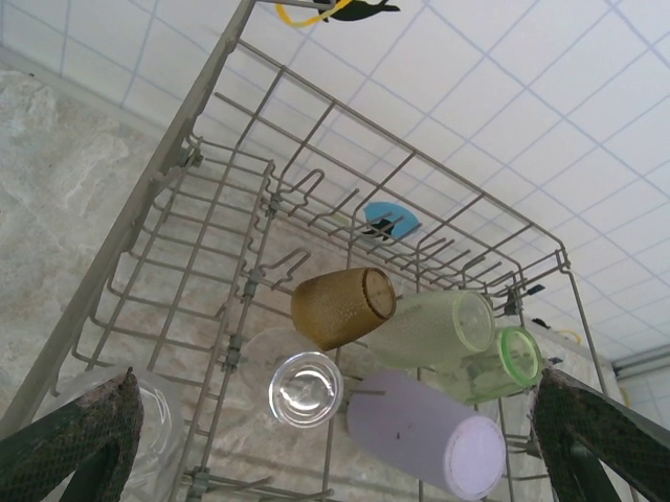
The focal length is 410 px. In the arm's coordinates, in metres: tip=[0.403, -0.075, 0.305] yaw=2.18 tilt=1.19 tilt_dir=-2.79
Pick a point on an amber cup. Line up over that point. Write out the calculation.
Amber cup: pixel (340, 305)
Spot straight below the gripper: (119, 500)
Offset right in the picture ≈ 0.123 m
Offset up in the picture ≈ 0.148 m
Picture right, in the arm's axes = (cos(yaw), sin(yaw)) = (cos(2.18), sin(2.18)) = (-0.572, 0.820)
Picture up, in the arm's axes = (-sin(yaw), cos(yaw)) = (-0.820, -0.572)
Move = offset right · picture right + offset up · picture up = 0.123 · (-0.572, 0.820) + 0.148 · (-0.820, -0.572) = (-0.192, 0.016) m
New position = tip + move = (0.403, -0.075) + (-0.192, 0.016) = (0.211, -0.059) m
Length of the move = √((-0.192)² + 0.016²) = 0.193 m
Lined up to begin with (within 0.02 m)? 0.193 ≥ 0.02, so no
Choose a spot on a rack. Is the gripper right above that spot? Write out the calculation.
Rack: pixel (238, 211)
Spot straight below the gripper: (119, 500)
Offset right in the picture ≈ 0.045 m
Offset up in the picture ≈ 0.300 m
Picture right, in the arm's axes = (cos(yaw), sin(yaw)) = (cos(2.18), sin(2.18)) = (-0.572, 0.820)
Picture up, in the arm's axes = (-sin(yaw), cos(yaw)) = (-0.820, -0.572)
Move = offset right · picture right + offset up · picture up = 0.045 · (-0.572, 0.820) + 0.300 · (-0.820, -0.572) = (-0.272, -0.135) m
New position = tip + move = (0.403, -0.075) + (-0.272, -0.135) = (0.131, -0.210) m
Length of the move = √((-0.272)² + (-0.135)²) = 0.304 m
Lined up (within 0.02 m)? 0.304 ≥ 0.02, so no
